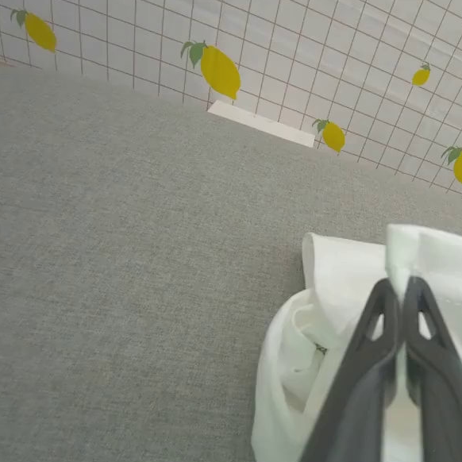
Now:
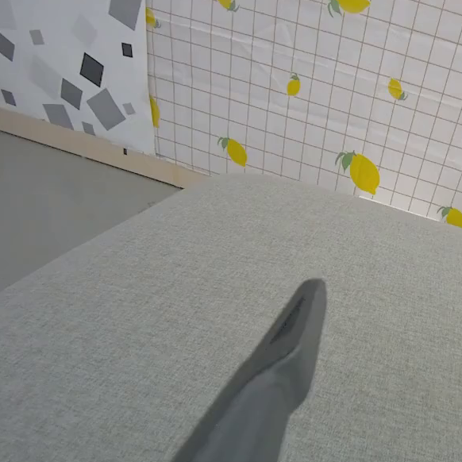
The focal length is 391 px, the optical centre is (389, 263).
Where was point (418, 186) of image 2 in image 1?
[289, 94]
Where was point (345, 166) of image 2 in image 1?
[195, 60]
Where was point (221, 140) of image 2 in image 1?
[16, 14]
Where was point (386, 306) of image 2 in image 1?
[212, 268]
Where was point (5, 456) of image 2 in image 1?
out of view
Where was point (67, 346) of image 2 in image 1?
out of view
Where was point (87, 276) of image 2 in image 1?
out of view
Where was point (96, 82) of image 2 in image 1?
out of view
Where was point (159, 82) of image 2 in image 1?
out of view
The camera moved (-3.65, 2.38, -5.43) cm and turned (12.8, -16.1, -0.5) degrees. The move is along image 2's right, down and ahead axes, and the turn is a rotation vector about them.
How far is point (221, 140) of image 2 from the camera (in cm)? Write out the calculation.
In image 1: (16, 14)
Lens distortion: too large to triangulate
Depth ≈ 102.6 cm
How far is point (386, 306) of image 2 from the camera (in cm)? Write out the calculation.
In image 1: (212, 268)
Lens distortion: small
Without the rotation = (212, 268) rotated by (-12.8, 16.1, 0.5) degrees = (329, 353)
Disparity in x = 329 - 386 = -57 px
Pixels from centre = 329 - 389 = -60 px
Depth = (focal length × move right - pixels from centre × move ahead) / disparity = (391 × (-3.65) - (-60) × (-5.43)) / (-57) = (-1427.15 - 325.8) / (-57) = -1752.95 / (-57) = 30.8 cm
